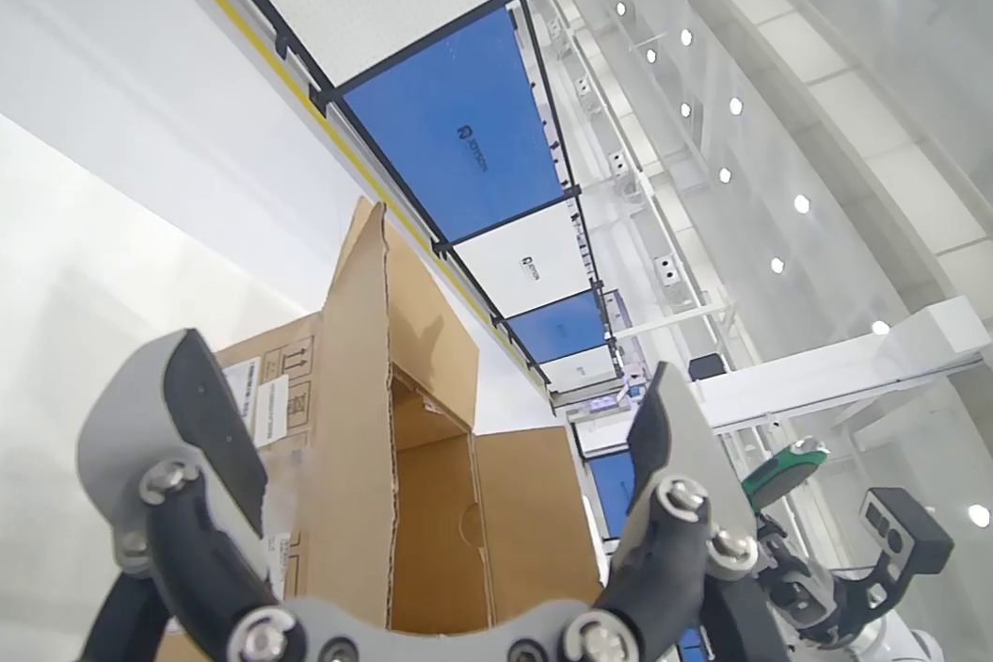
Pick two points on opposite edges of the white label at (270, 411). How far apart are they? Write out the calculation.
True size: about 4.8 cm
Edge pixels: (269, 442), (273, 379)
Size in pixels = sqrt((273 - 269)^2 + (442 - 379)^2) = 63 px
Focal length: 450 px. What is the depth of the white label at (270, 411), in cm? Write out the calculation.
Distance from the camera = focal length * true size / size in pixels = 450 * 4.8 / 63 = 34.3 cm
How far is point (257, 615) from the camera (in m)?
0.060
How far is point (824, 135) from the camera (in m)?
5.000
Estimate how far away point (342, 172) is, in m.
2.371
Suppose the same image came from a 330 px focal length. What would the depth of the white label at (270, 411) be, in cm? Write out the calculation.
Distance from the camera = focal length * true size / size in pixels = 330 * 4.8 / 63 = 25.1 cm
